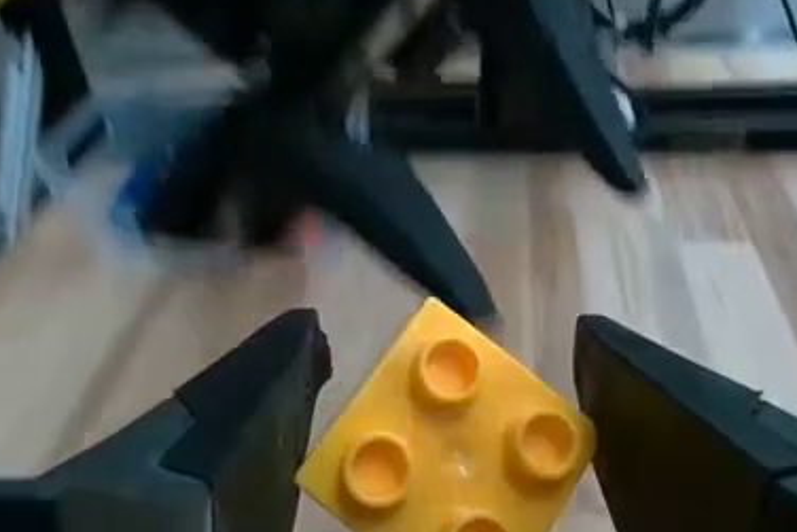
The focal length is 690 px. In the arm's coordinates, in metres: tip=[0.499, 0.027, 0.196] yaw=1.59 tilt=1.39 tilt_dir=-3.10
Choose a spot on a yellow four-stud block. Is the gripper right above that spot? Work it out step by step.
Yellow four-stud block: at (446, 448)
Where the gripper would land: below the image
Offset right in the image ≈ -0.002 m
Offset up in the image ≈ -0.021 m (measured parallel to the ground, though from here the point appears above the landing spot)
Image right, in the arm's axes = (cos(yaw), sin(yaw)) = (cos(1.59), sin(1.59)) = (-0.019, 1.000)
Image up, in the arm's axes = (-sin(yaw), cos(yaw)) = (-1.000, -0.019)
Move = offset right × image right + offset up × image up = -0.002 × (-0.019, 1.000) + (-0.021) × (-1.000, -0.019) = (0.021, -0.002) m
New position = tip + move = (0.499, 0.027) + (0.021, -0.002) = (0.520, 0.025) m
Distance to move = √(0.021² + (-0.002)²) = 0.021 m
Lined up (within 0.02 m)? 0.021 ≥ 0.02, so no
